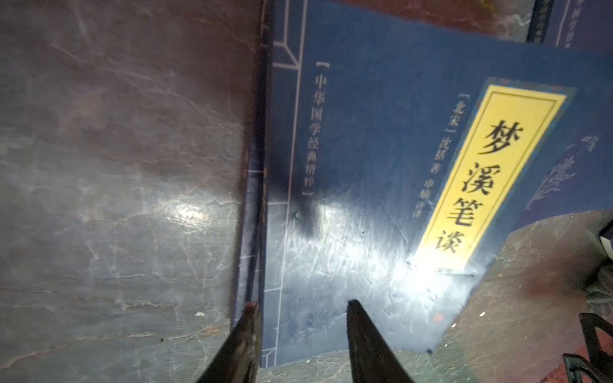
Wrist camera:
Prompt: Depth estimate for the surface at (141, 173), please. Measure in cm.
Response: About 10.1 cm.

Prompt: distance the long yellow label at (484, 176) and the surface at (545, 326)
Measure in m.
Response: About 0.527 m.

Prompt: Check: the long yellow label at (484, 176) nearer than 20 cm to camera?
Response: Yes.

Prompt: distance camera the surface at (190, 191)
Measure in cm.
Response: About 11.1 cm.

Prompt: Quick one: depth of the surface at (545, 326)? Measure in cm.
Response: About 39.8 cm.

